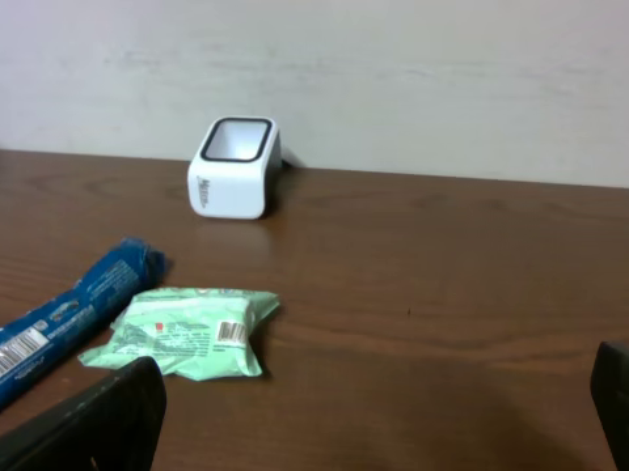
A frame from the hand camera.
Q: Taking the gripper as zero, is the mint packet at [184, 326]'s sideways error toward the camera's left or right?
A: left
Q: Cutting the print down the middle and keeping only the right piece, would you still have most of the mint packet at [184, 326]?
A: no
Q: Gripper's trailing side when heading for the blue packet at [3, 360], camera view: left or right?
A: right
